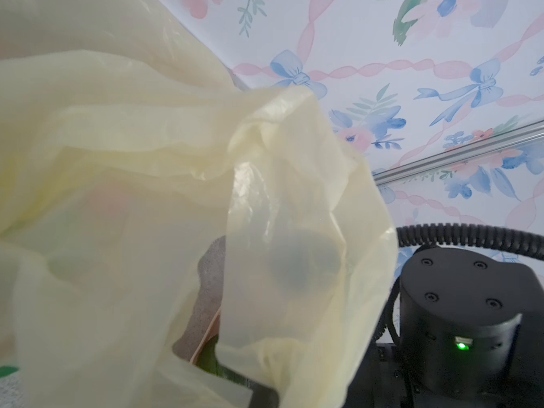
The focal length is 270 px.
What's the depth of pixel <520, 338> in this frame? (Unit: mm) 120
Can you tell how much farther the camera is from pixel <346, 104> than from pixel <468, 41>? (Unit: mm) 128
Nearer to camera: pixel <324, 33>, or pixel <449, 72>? pixel <324, 33>
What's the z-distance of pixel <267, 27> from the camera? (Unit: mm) 444
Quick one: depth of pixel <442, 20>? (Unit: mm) 451
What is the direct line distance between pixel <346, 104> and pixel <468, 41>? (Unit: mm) 239
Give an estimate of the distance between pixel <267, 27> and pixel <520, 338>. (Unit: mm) 475
